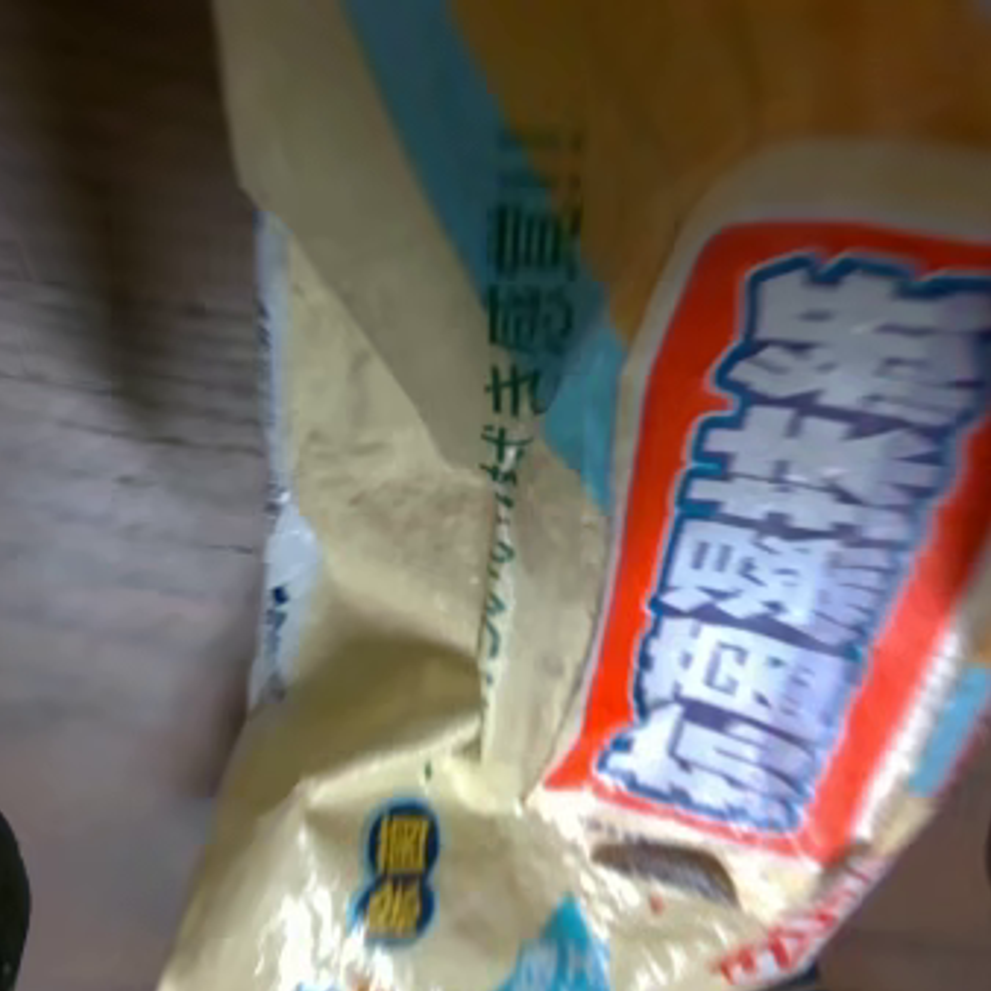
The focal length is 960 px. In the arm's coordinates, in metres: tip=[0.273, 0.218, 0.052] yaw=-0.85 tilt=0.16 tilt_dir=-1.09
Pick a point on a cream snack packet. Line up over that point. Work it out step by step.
Cream snack packet: at (731, 265)
Spot straight below the gripper: (447, 725)
Gap right in the image ≈ 0.025 m
Gap up in the image ≈ 0.056 m
Image right, in the arm's axes = (cos(yaw), sin(yaw)) = (cos(-0.85), sin(-0.85)) = (0.660, -0.751)
Image up, in the arm's axes = (-sin(yaw), cos(yaw)) = (0.751, 0.660)
Move = gap right × image right + gap up × image up = 0.025 × (0.660, -0.751) + 0.056 × (0.751, 0.660) = (0.059, 0.018) m
Target = tip + move = (0.273, 0.218) + (0.059, 0.018) = (0.332, 0.236) m
Distance to move = √(0.059² + 0.018²) = 0.062 m
Lined up to begin with (within 0.02 m)? 0.062 ≥ 0.02, so no
